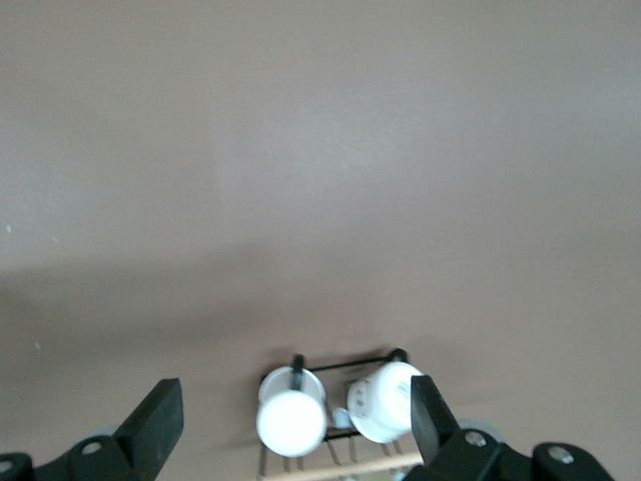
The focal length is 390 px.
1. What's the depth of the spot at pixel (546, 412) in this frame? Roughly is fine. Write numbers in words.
Seventy centimetres.
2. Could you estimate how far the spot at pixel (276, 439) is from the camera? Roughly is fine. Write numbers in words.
Forty-nine centimetres.
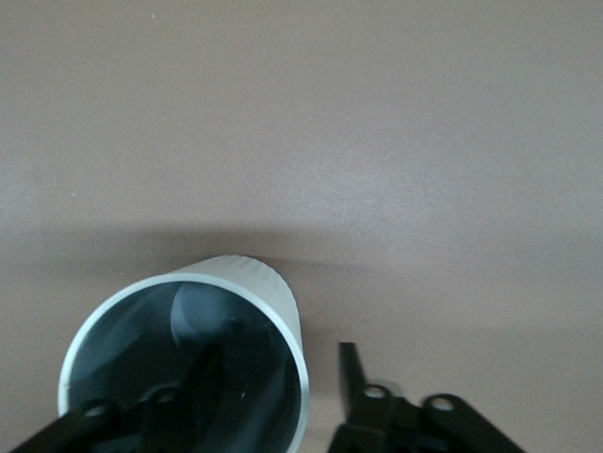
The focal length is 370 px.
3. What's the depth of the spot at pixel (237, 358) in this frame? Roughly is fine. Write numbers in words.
Twenty centimetres.
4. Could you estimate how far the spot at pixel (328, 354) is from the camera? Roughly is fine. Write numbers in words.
Twenty-one centimetres.
